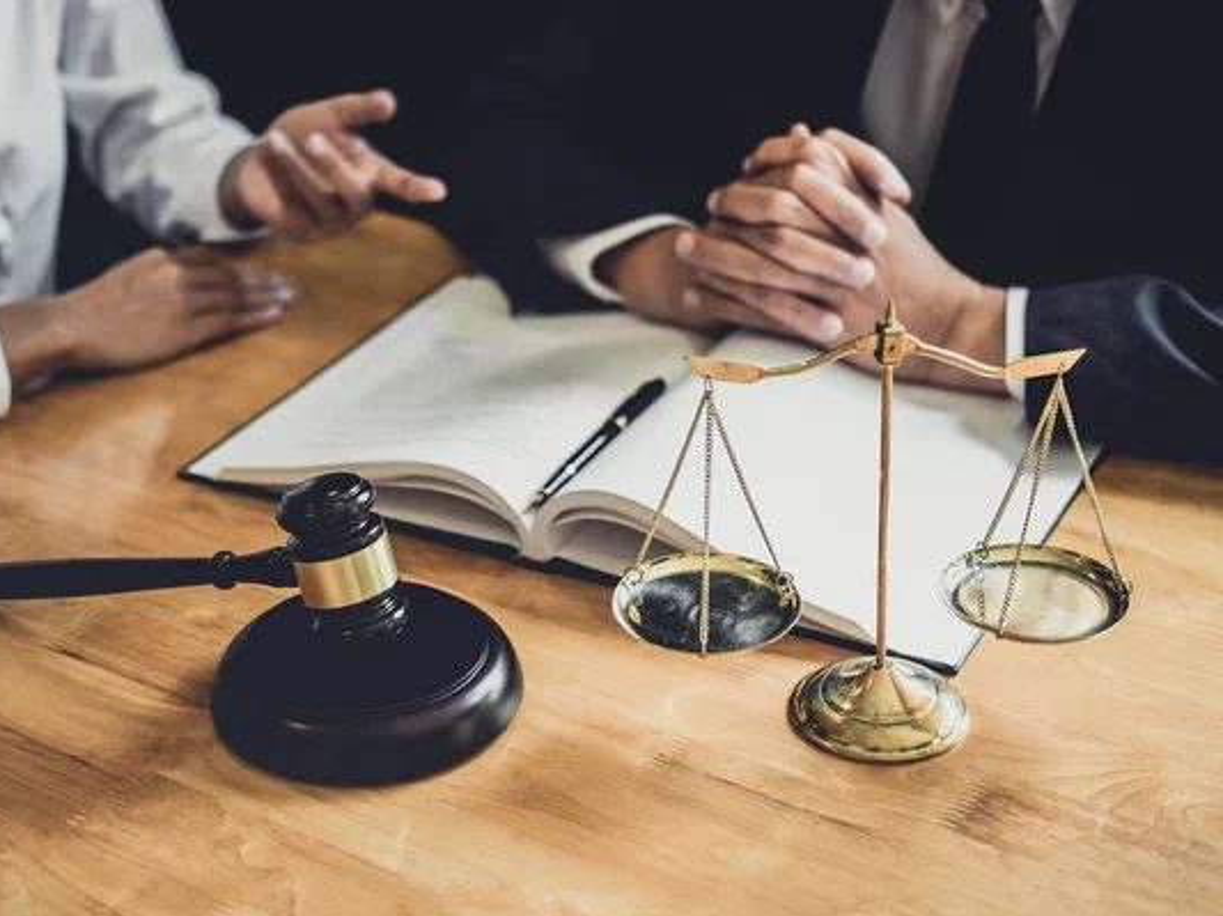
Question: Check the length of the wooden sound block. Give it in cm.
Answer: Around 11.0cm

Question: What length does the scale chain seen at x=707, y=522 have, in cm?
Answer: Around 9.6cm

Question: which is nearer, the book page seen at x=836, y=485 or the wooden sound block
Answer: The wooden sound block

